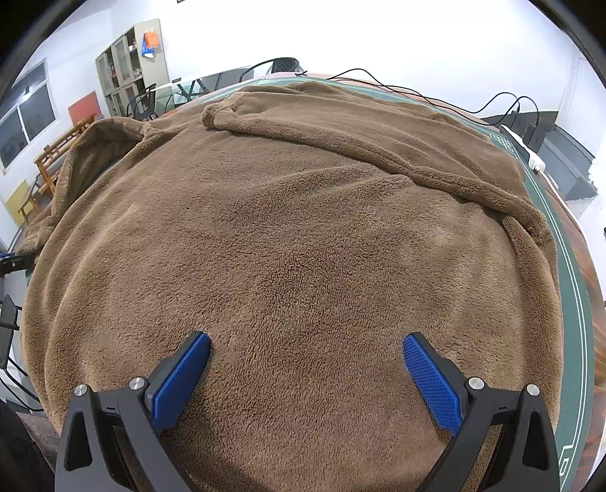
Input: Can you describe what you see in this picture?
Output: A large, fuzzy brown piece of fabric is spread over a table in a white-walled room, with two dark gripper fingers with blue pads in front of it.
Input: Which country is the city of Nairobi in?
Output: Nairobi is in Kenya.
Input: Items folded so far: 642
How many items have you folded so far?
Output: 642 items.
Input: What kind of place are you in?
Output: A white-walled indoor room.
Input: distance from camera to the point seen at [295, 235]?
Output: Around 14.5 centimetres.
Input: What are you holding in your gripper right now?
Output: Nothing; the gripper is open.
